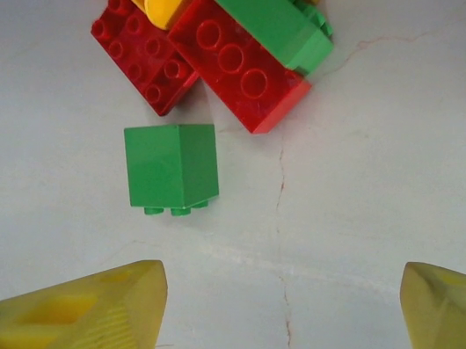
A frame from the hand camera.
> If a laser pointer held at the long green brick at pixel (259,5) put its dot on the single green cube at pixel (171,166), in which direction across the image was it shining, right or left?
left
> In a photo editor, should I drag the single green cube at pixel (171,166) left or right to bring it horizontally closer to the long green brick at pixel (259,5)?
right
